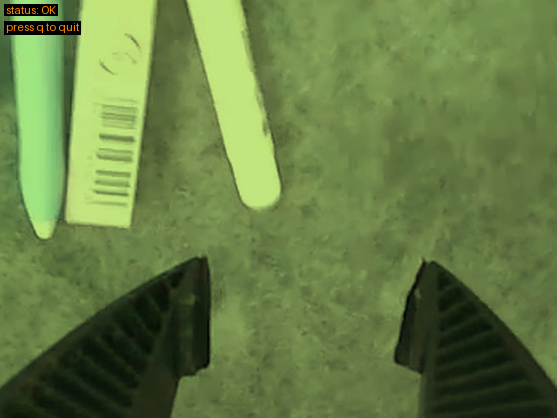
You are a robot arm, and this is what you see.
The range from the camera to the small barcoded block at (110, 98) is 6.5 in.
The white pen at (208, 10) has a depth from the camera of 6.5 in.
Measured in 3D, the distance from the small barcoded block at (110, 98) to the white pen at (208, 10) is 1.2 in.
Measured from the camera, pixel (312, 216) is 7.9 in away.
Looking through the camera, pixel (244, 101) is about 6.9 in away.
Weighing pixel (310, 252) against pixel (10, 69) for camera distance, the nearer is pixel (10, 69).
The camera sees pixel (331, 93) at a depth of 7.4 in.
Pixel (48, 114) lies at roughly 6.8 in from the camera.
